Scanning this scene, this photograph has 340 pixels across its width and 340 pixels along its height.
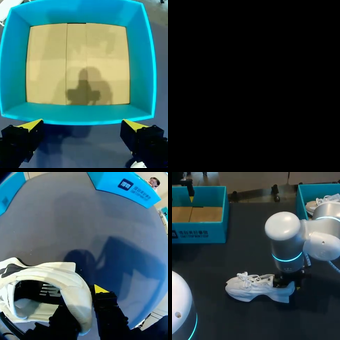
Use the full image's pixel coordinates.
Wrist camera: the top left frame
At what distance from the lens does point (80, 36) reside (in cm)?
33.3

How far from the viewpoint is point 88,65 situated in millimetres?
338

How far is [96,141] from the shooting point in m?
0.351

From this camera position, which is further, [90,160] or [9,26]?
[90,160]

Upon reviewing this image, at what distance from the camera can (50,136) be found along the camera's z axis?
0.348m

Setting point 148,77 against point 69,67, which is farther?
point 69,67

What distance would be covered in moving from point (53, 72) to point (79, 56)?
100 millimetres

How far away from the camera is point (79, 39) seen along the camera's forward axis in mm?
334

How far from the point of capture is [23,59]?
317mm

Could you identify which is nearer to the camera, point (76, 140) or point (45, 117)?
point (45, 117)

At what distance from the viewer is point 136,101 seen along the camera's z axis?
29.6 centimetres

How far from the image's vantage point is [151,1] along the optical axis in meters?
1.053

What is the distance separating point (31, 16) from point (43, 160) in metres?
0.552

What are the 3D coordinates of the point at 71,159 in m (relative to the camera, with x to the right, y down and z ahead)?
(-0.049, 0.304, 0.353)

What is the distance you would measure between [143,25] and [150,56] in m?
0.086

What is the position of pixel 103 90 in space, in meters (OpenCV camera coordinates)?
(0.062, 0.022, 0.339)

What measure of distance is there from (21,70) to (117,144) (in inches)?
17.05
